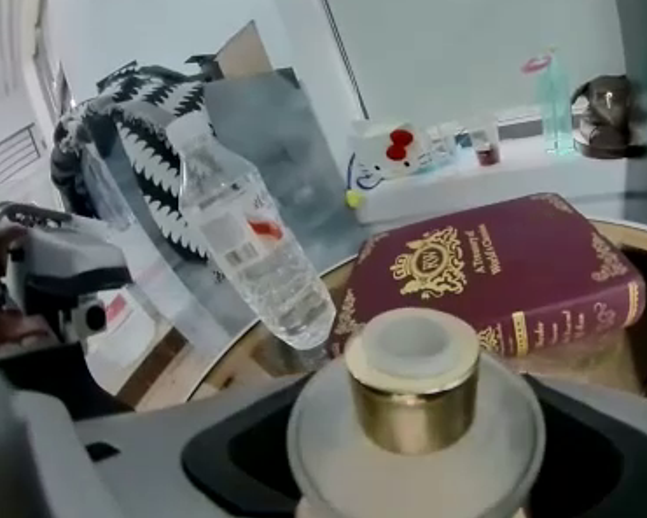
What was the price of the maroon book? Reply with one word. Unknown
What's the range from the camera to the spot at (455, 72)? 61.8 centimeters
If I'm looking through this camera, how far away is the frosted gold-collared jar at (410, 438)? 6.5 centimeters
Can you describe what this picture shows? A close-up of a frosted container with a gold collar, with a clear plastic bottle and a maroon book with gold decoration on a table behind it, and a bag and small items on a ledge in the background.
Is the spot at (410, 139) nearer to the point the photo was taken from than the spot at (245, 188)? no
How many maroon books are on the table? There is one maroon book on the table.
